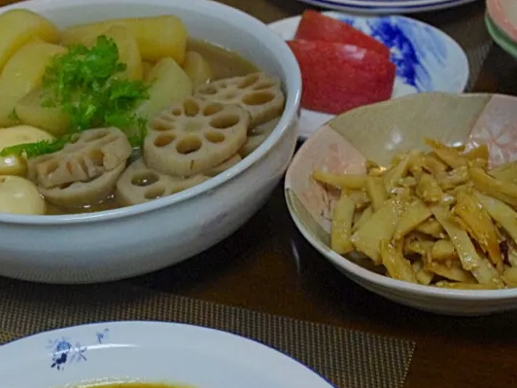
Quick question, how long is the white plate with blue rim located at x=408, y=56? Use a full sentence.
The estimated length of the white plate with blue rim located at x=408, y=56 is 13.5 cm.
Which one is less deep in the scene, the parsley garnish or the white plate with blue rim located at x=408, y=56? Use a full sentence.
Of the parsley garnish and the white plate with blue rim located at x=408, y=56, the shallower in depth is the parsley garnish.
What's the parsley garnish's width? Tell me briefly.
Edge to edge, the parsley garnish spans 6.8 cm.
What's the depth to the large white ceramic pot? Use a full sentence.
As far as I can tell, the large white ceramic pot is 70.4 cm from the camera.
